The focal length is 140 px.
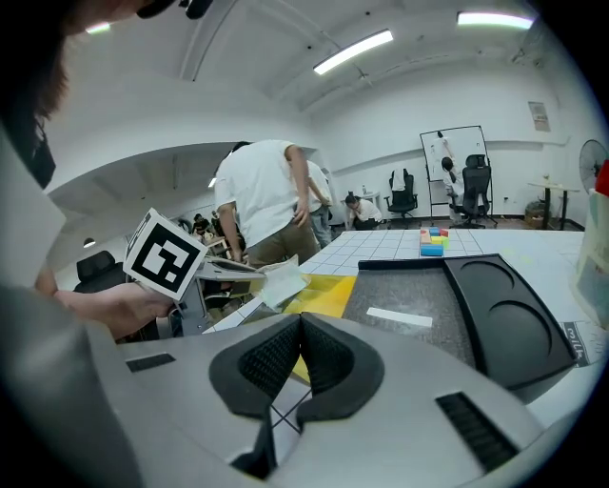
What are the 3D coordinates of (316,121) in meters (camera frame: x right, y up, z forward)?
(0.328, 3.046, 3.048)

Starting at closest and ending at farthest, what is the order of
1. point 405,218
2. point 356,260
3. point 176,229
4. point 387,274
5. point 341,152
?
point 176,229, point 387,274, point 356,260, point 405,218, point 341,152

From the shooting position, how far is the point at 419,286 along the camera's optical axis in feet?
0.55

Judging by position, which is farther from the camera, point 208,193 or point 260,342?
point 208,193

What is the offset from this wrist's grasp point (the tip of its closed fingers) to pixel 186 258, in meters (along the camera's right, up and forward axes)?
(-0.109, 0.035, 0.013)

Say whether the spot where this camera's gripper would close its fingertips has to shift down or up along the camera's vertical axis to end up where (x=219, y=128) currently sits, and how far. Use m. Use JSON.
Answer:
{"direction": "up", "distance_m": 1.752}

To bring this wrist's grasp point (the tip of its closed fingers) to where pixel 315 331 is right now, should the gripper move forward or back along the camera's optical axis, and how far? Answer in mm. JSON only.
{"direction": "back", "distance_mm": 21}

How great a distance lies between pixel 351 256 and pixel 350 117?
362.1 cm

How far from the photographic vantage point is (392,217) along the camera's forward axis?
2891mm

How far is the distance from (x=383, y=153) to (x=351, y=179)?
91.8 cm

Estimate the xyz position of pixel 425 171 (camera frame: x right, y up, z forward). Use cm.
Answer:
(234.4, 133.8, 210.3)

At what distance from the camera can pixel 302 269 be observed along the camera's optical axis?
1.509ft

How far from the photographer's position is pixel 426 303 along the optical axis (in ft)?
0.45

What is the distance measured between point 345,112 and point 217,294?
395.9 cm

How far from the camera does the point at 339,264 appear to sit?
0.42 m

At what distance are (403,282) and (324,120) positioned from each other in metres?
4.11

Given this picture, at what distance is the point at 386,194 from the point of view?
2798mm

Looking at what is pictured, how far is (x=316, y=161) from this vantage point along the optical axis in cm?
339.2

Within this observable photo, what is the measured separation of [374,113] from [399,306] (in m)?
3.67

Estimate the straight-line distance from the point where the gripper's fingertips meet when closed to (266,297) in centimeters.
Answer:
15.2

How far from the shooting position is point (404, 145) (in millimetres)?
2156

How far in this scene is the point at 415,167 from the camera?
86.92 inches

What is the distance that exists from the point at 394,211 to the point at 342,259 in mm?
2777

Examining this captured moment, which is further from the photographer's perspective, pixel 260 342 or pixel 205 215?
pixel 205 215

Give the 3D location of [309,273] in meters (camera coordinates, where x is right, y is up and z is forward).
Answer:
(0.018, -0.096, 0.421)

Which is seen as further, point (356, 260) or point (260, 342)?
point (356, 260)

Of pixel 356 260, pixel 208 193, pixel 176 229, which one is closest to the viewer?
pixel 176 229
